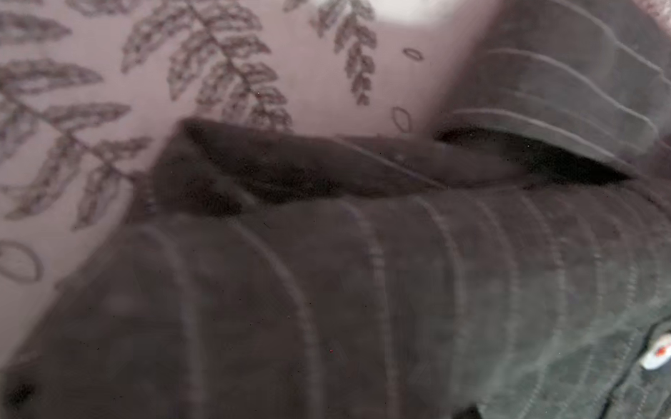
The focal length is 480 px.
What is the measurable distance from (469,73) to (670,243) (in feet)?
0.187

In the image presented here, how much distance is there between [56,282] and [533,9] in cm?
8.5

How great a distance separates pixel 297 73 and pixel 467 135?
0.119 feet

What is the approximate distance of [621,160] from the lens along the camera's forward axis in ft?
0.322

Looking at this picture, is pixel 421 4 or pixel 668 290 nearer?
pixel 421 4

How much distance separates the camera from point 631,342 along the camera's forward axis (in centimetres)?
11.0

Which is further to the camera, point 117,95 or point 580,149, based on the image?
point 580,149

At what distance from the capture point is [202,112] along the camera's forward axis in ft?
0.220

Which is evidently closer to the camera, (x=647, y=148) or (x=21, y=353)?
(x=21, y=353)

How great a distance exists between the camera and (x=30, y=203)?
6.3 centimetres

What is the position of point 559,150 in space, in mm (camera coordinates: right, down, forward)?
(46, -11, 92)

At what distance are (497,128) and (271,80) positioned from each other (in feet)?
0.136

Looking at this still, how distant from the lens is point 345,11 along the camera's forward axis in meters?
0.069

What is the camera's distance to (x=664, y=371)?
0.125 m

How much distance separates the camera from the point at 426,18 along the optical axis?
7.7cm

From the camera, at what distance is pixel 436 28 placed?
7.9 cm

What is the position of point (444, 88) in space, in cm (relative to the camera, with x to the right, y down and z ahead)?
(2.1, -2.1, 8.7)
